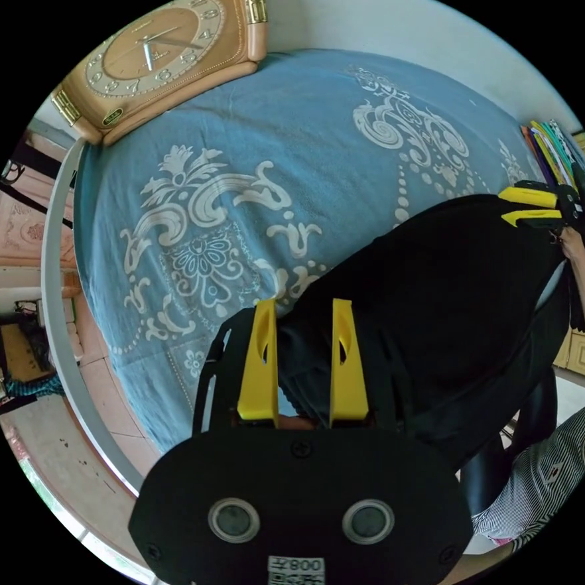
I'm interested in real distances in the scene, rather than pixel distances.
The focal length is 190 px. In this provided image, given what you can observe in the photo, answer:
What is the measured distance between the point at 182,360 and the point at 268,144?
1.267ft

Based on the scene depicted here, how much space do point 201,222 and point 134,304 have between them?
0.19m

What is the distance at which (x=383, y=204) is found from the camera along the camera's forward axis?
263 millimetres

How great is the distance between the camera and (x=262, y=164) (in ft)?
0.87

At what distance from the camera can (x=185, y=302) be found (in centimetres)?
26.4

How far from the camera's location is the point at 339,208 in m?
0.26

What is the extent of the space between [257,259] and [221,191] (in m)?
0.13

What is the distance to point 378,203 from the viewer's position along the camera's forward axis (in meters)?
0.26

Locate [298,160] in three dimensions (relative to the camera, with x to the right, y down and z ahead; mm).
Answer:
(7, -215, 264)

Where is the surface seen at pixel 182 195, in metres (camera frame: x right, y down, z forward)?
(-0.189, -0.168, 0.266)

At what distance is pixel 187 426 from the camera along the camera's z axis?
259mm

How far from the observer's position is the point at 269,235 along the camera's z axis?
265 millimetres

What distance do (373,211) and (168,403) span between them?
482 millimetres

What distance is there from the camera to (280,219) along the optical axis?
265mm

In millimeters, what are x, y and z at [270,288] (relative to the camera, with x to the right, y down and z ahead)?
(-31, -5, 263)

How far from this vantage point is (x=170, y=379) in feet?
0.85

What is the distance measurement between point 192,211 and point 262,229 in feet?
0.42

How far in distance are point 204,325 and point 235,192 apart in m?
0.21
